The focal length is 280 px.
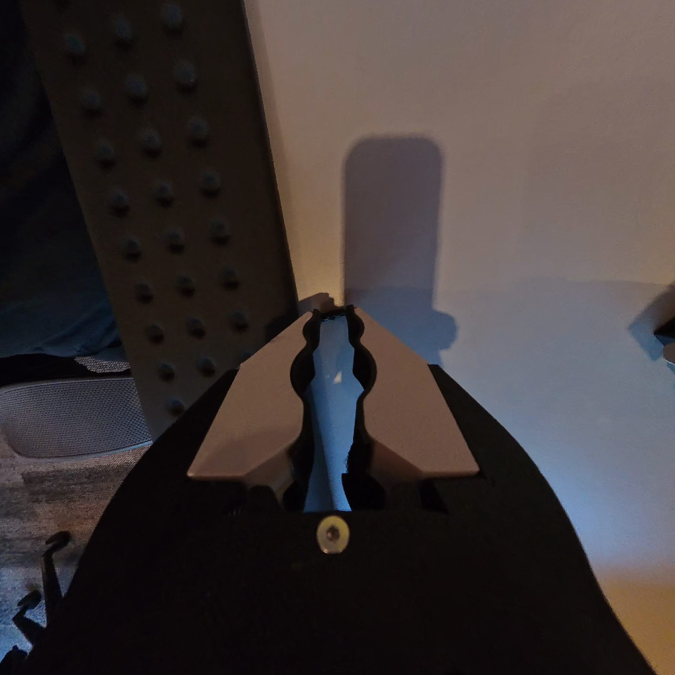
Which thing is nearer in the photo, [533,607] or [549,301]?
[533,607]

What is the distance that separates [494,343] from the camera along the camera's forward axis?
0.154m

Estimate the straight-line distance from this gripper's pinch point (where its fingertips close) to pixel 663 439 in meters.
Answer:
0.192

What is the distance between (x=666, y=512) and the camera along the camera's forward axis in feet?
0.533

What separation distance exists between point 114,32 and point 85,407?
0.323m

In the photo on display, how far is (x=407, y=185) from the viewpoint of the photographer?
14.3 centimetres

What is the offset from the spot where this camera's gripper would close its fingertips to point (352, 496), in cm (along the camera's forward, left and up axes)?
(2.3, -1.1, -11.2)

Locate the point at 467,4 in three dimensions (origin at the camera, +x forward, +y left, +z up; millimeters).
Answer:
(125, -57, 147)

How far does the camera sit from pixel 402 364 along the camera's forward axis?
9.7cm

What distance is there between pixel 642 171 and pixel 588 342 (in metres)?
0.082

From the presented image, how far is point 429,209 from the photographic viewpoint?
14.4 cm

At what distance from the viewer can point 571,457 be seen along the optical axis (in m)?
0.162

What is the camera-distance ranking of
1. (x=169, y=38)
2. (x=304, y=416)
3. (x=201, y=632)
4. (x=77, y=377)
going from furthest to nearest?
(x=77, y=377), (x=169, y=38), (x=304, y=416), (x=201, y=632)

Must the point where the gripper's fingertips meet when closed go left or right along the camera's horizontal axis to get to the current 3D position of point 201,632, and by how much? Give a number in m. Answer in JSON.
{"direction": "left", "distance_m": 0.018}

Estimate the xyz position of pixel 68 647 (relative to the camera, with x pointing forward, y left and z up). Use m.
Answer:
(0.041, 0.039, -0.045)

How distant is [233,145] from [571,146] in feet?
0.512

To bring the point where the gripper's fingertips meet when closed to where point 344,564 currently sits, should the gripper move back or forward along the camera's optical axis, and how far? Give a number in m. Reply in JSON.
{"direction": "back", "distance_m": 0.107}

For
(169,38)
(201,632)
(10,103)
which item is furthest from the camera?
(10,103)

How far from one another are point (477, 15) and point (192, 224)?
0.159 m

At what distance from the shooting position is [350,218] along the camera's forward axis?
149 millimetres

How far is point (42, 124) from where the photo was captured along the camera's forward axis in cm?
15.5

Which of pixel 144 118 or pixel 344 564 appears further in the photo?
pixel 144 118

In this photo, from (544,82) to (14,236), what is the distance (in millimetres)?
295

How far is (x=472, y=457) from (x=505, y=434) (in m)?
0.013

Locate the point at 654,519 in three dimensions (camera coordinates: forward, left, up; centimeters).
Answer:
(16.4, -18.4, -10.6)

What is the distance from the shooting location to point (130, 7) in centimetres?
12.0
